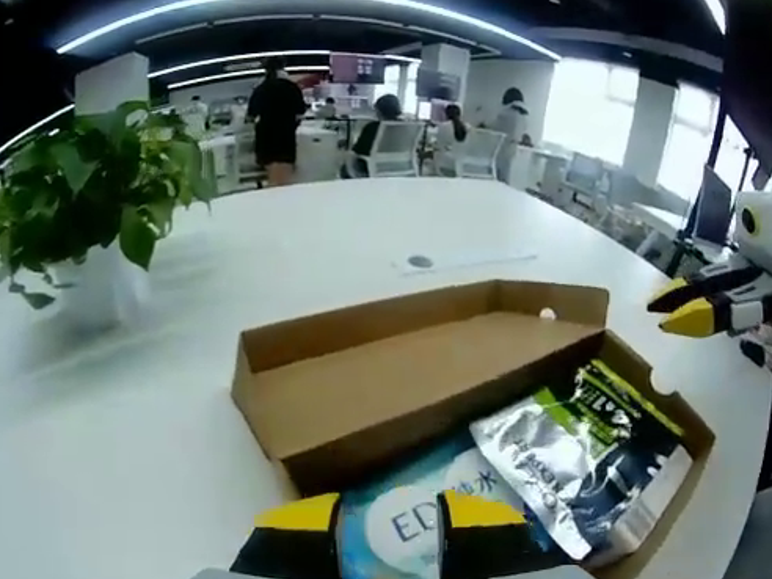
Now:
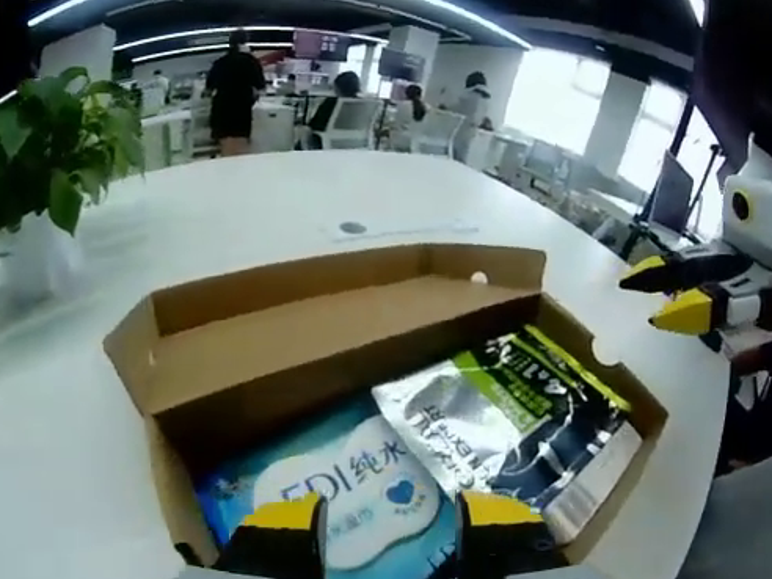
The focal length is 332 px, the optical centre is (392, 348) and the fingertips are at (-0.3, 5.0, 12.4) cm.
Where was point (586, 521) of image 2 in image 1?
[646, 535]
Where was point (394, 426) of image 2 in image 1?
[489, 457]
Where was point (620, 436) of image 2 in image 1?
[674, 459]
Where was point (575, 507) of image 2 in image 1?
[638, 523]
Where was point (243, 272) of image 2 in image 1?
[335, 312]
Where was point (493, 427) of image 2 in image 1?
[571, 455]
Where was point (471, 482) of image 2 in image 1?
[554, 504]
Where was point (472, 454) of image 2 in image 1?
[555, 480]
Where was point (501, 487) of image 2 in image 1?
[578, 507]
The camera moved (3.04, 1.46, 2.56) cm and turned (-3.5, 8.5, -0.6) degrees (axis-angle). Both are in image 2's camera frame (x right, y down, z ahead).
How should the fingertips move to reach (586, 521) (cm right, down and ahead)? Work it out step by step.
Same point in image 1: (646, 535)
Lens distortion: too large to triangulate
Estimated depth ≈ 14.4 cm
Right of the camera ≈ 10.9 cm
Down from the camera ≈ 9.7 cm
From the fingertips = (right, down, depth) - fingertips = (10.9, 9.7, 14.4) - (-0.3, 5.0, 12.4) = (11.2, 4.7, 2.0) cm
Between the fingers? no
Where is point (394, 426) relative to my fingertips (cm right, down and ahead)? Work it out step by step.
Same point in image 1: (489, 457)
Lens distortion: too large to triangulate
Estimated depth ≈ 18.4 cm
Right of the camera = (x - centre x) × depth / focal length = (394 - 392) × 18.4 / 332 = 0.1 cm
Down from the camera = (y - centre y) × depth / focal length = (426 - 348) × 18.4 / 332 = 4.3 cm
From the fingertips = (right, down, depth) - fingertips = (0.1, 4.3, 18.4) - (-0.3, 5.0, 12.4) = (0.4, -0.7, 6.0) cm
Between the fingers? no
